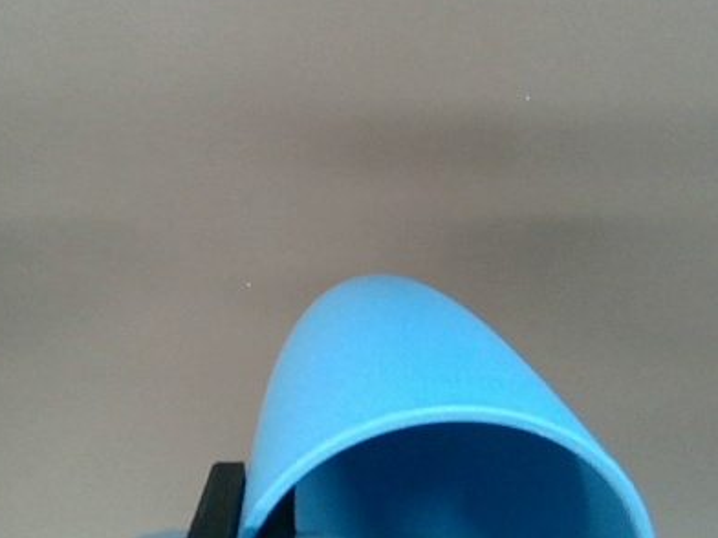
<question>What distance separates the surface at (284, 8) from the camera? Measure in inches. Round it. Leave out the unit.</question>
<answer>15</answer>
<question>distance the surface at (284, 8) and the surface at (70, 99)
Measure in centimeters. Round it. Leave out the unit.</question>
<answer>13</answer>
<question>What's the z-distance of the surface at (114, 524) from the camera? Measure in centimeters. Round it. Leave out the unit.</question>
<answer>51</answer>
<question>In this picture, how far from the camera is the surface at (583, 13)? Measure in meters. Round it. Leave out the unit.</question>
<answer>0.40</answer>
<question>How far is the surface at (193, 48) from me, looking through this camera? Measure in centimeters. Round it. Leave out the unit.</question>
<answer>39</answer>
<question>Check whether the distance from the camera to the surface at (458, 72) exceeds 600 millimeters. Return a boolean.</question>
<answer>false</answer>
